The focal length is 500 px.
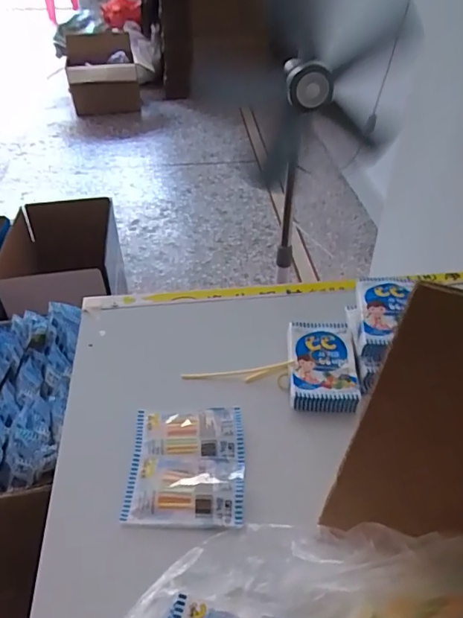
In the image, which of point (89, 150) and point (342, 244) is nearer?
point (342, 244)

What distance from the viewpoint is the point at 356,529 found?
1.112ft

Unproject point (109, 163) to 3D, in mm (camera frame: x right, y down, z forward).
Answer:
(-606, -724, 2465)

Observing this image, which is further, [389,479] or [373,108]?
[373,108]

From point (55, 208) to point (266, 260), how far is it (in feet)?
2.843

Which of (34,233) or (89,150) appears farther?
(89,150)

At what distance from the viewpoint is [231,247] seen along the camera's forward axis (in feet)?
6.230

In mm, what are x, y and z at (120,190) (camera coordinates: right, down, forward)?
(-512, -546, 2293)

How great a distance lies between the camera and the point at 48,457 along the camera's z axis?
1.788 feet

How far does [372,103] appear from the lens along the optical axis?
134.5 centimetres

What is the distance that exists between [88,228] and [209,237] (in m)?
0.708

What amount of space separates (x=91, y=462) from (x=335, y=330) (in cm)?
30.2

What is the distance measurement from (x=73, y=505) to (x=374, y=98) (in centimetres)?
124.8

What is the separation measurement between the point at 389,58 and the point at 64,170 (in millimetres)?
1732

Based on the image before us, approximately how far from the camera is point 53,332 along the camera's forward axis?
0.705m

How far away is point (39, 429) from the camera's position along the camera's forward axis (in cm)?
58.5

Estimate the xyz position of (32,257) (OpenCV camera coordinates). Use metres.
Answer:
(-0.564, -0.147, 1.403)

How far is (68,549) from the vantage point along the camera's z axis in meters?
0.495

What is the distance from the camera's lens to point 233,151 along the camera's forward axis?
2553mm

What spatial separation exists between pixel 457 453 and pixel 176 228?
1.817m

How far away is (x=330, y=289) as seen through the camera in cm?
66.5

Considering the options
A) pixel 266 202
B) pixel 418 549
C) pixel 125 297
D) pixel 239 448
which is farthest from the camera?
pixel 266 202

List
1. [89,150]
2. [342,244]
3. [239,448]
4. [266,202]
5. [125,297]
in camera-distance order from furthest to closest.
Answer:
[89,150], [266,202], [342,244], [125,297], [239,448]
